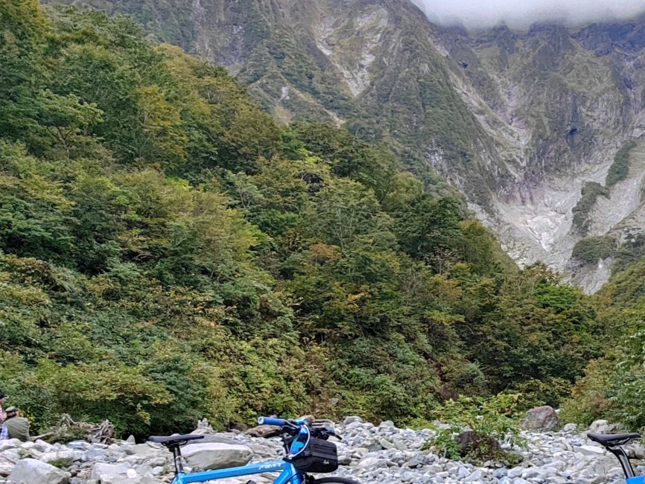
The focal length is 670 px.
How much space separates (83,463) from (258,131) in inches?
1244

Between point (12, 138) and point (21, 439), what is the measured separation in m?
15.4

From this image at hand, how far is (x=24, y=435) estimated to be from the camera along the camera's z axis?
35.5 feet

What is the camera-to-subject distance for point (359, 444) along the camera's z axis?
12.2 metres

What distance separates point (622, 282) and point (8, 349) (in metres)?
60.0

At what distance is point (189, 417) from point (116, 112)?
19328 mm

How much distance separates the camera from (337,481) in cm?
385

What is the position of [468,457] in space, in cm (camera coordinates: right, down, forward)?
(231, 333, 1015)

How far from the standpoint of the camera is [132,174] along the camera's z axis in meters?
23.3

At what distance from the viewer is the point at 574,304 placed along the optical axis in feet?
113

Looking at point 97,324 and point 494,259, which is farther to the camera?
point 494,259

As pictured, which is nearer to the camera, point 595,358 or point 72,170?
point 72,170

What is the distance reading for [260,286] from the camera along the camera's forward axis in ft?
69.2

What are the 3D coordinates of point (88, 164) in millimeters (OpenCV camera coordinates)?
(-7134, -2486, 23390)

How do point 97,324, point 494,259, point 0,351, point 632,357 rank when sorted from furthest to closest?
point 494,259
point 97,324
point 0,351
point 632,357

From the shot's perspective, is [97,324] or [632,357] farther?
[97,324]

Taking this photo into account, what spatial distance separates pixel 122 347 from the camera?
15.4 meters

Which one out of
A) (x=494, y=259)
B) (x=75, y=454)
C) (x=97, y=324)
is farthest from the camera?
(x=494, y=259)

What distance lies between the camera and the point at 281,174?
112 ft

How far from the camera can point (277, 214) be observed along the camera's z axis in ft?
93.6

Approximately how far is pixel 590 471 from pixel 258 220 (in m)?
21.1

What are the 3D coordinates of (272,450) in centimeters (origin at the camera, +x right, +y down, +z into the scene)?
(-59, 295, 987)

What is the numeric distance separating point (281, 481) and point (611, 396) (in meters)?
11.5
